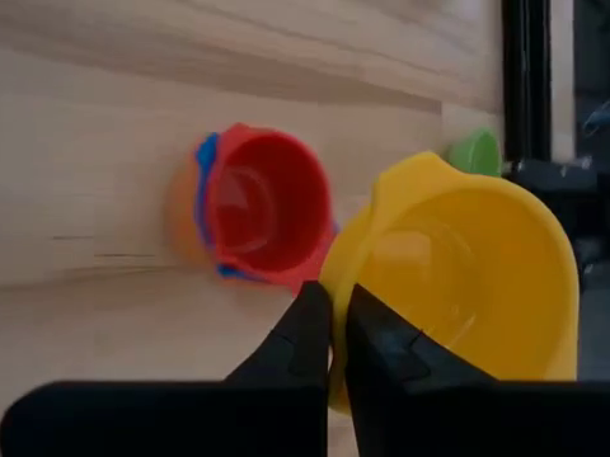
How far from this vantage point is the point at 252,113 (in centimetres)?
27.7

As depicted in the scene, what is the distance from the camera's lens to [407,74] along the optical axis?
1.207 ft

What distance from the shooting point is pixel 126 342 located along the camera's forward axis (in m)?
0.23

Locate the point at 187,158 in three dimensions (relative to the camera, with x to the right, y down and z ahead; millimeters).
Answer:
(-72, -43, 252)

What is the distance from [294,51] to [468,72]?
21.9cm

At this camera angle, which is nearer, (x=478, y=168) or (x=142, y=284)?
(x=142, y=284)

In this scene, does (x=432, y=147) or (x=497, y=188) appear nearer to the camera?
(x=497, y=188)

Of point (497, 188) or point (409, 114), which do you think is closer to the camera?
point (497, 188)

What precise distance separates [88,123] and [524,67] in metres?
0.46

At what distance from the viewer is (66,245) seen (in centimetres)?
21.4

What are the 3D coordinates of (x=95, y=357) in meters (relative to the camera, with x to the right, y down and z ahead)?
(-0.115, 0.071, 0.223)

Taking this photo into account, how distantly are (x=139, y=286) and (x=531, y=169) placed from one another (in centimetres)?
41.4

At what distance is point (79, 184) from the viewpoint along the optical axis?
0.22 meters

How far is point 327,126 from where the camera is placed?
12.42 inches

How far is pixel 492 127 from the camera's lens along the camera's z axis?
45.1cm

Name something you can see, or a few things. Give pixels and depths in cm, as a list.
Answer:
- red cup (259, 208): 25.4 cm

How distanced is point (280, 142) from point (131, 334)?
13.8 cm

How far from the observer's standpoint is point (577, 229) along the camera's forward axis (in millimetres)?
423
